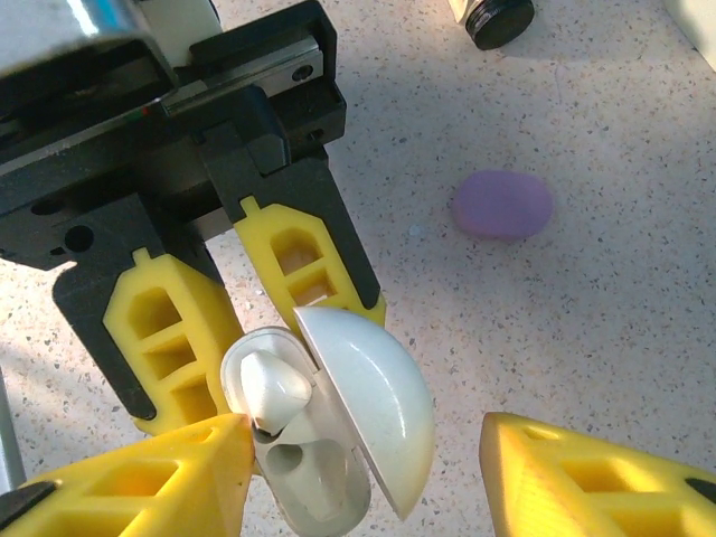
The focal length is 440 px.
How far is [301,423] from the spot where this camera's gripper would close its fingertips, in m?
0.014

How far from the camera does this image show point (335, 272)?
105 millimetres

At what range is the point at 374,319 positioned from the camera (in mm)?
108

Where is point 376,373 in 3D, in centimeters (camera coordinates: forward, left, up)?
(8.8, -0.3, -2.0)

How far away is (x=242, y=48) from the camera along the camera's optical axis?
104 millimetres

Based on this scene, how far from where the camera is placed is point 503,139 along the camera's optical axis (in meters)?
0.301

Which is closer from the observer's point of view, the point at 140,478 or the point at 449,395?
the point at 140,478

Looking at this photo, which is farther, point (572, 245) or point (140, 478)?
point (572, 245)

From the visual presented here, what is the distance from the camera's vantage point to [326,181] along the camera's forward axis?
0.104m

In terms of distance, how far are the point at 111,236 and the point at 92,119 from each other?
0.025 m

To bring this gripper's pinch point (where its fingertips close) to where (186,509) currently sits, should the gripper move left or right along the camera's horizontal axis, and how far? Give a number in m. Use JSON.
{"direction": "left", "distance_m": 0.026}

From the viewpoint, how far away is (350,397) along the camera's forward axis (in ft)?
0.284

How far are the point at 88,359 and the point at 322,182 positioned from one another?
25.2 cm

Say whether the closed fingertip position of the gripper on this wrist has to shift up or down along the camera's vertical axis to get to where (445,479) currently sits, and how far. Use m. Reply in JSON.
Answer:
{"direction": "down", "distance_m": 0.093}

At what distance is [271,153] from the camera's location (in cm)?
10.3

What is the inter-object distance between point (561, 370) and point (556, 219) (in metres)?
0.099

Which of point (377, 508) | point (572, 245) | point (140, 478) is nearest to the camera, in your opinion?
point (140, 478)

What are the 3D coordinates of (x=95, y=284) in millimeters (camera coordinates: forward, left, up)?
(96, 58, -3)

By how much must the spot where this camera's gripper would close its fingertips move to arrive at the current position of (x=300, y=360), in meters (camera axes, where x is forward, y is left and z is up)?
(0.005, 0.015, 0.015)

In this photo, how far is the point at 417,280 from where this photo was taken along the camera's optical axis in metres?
0.287

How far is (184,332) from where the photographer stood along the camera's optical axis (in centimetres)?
9.9

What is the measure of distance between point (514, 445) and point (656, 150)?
1.016 ft

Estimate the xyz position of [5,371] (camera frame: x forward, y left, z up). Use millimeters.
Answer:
(277, 227, -63)

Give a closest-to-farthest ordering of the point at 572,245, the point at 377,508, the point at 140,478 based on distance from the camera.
the point at 140,478, the point at 377,508, the point at 572,245

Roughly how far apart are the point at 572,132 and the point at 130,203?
296mm

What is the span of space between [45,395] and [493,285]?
0.971 feet

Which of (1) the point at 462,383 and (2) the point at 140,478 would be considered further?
(1) the point at 462,383
